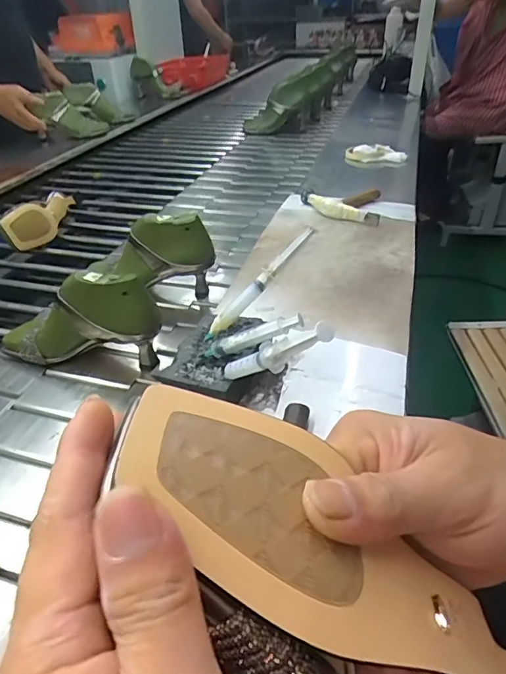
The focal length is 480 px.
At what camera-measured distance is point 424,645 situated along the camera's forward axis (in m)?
0.167

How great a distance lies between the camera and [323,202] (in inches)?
35.26

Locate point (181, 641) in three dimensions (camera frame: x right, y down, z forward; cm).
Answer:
(-1.7, 7.5, 11.8)

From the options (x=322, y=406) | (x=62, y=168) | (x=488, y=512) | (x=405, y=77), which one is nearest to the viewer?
(x=488, y=512)

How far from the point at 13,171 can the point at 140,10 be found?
139.1cm

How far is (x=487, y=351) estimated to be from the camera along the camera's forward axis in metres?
0.989

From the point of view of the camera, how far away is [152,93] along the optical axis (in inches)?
80.84

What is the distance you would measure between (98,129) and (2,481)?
138.7cm

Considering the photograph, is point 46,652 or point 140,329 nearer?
point 46,652

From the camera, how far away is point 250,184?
4.120 ft

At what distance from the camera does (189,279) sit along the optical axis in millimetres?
793

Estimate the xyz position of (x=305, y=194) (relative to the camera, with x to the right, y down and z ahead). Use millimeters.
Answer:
(104, -280, 950)

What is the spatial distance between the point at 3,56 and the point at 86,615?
2.046 metres

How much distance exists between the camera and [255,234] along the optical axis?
0.969m

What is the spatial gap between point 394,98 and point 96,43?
131.4 cm

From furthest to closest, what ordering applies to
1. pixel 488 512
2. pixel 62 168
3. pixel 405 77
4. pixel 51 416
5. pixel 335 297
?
pixel 405 77
pixel 62 168
pixel 335 297
pixel 51 416
pixel 488 512

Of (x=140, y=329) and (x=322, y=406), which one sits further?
(x=140, y=329)

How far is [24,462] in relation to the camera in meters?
0.512

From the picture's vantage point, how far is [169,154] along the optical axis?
1521 mm

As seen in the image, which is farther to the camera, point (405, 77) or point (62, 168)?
point (405, 77)

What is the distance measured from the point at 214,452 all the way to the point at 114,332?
0.441m

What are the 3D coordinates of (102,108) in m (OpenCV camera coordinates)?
(-0.513, -0.776, 1.639)

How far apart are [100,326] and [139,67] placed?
1894 mm
